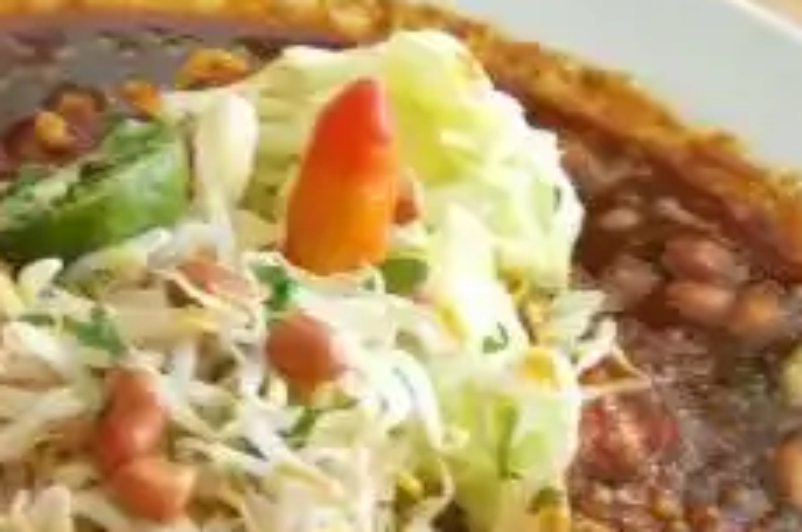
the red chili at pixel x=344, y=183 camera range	54.4 cm
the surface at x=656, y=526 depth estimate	55.5 cm
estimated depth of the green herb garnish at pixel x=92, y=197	54.7 cm
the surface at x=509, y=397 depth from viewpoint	54.3 cm
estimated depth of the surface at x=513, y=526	55.0 cm
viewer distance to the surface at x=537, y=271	57.7 cm
